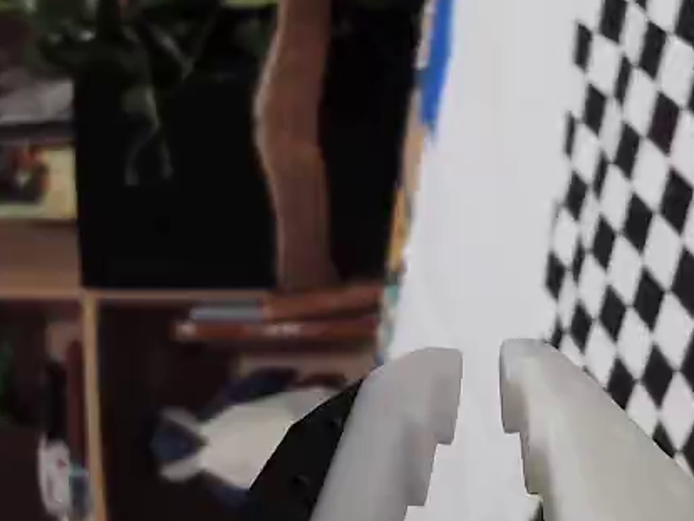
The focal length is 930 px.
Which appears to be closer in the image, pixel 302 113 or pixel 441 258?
pixel 441 258

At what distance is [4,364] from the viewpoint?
1418 mm

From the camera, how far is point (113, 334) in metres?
1.396

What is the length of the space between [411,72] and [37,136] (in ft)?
1.796

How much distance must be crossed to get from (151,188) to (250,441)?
43.8cm

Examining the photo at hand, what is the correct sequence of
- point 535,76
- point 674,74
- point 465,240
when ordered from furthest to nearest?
point 465,240
point 535,76
point 674,74

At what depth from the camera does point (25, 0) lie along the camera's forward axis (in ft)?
3.059

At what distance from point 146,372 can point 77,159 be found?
43.7cm

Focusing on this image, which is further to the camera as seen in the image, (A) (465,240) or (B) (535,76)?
(A) (465,240)

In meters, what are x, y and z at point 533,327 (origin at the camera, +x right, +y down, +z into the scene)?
(0.087, 0.032, 0.426)

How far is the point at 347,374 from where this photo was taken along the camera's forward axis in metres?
1.524

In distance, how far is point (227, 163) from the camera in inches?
44.14

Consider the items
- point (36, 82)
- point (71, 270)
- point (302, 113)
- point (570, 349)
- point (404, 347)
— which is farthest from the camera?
point (71, 270)

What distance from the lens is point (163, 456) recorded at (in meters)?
1.349

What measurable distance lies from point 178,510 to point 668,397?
119.0 cm

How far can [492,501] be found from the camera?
1.568ft

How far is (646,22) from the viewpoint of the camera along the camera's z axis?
1.016 ft

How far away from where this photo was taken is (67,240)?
1414 mm

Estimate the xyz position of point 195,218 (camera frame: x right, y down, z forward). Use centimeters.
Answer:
(-19.6, -5.3, 117.2)

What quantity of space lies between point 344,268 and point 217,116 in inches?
12.58

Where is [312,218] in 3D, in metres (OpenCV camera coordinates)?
(-0.031, -0.037, 0.829)

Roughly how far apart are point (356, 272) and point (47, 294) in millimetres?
664
